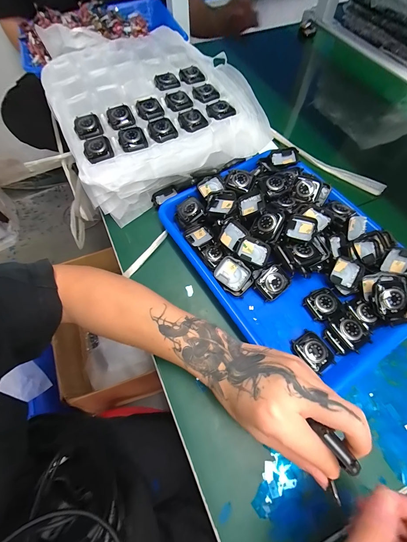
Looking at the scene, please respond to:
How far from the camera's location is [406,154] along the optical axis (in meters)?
2.045

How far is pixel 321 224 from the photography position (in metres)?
0.344

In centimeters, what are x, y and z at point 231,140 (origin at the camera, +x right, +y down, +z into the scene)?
(4.4, -20.2, 38.8)

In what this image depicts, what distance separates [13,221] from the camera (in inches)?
51.41

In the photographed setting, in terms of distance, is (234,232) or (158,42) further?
(158,42)

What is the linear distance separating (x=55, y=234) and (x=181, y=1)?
1.177 metres

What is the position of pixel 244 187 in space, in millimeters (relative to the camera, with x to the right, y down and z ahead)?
(61, -124, 370)

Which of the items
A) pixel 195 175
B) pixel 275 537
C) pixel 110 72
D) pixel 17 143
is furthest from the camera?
pixel 17 143

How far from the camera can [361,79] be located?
2.317ft

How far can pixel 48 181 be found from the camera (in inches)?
55.63

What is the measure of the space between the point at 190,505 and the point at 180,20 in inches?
37.11

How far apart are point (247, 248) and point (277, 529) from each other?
30.0cm

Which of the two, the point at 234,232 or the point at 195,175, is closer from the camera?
the point at 234,232

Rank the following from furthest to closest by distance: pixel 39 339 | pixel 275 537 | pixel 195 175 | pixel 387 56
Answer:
pixel 387 56
pixel 195 175
pixel 39 339
pixel 275 537

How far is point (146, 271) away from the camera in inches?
14.17

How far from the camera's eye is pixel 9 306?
250mm

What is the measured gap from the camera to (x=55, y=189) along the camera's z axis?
1447 millimetres

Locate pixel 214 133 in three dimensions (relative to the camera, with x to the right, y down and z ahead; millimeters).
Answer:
(16, -200, 368)

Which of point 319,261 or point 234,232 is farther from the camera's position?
point 234,232

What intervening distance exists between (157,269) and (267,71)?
0.857 metres

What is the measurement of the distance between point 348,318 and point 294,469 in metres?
0.174

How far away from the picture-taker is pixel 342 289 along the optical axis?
327mm

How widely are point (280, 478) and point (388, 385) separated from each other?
0.161 metres
